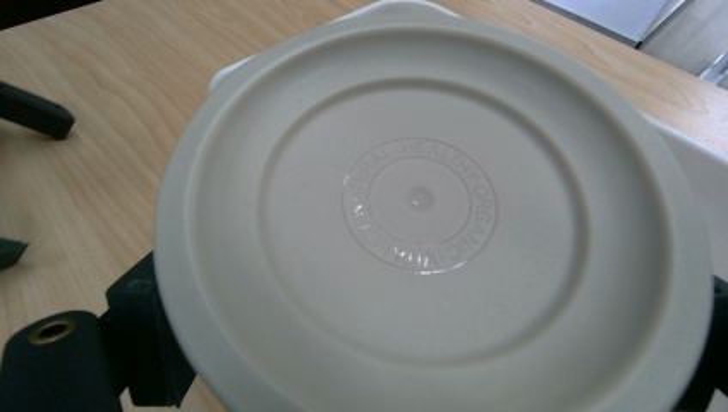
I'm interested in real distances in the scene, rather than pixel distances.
distance from the spot at (339,330) to the spot at (249,337) ... 15 mm
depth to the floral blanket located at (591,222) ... floral blanket not visible
round cream plate position in the image ... (421,206)
